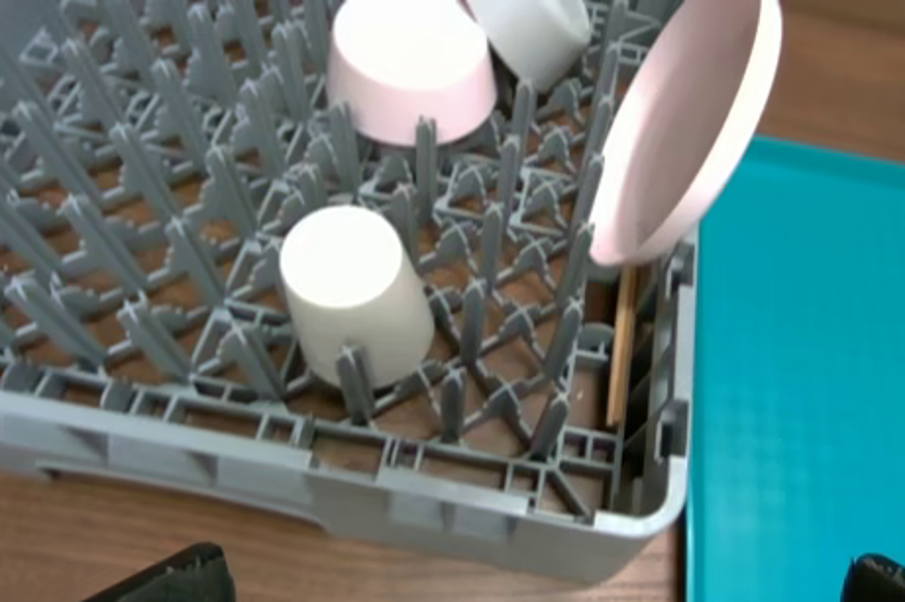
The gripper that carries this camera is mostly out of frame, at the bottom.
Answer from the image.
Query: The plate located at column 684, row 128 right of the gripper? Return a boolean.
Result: true
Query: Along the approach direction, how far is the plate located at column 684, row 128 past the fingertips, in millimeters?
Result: 351 mm
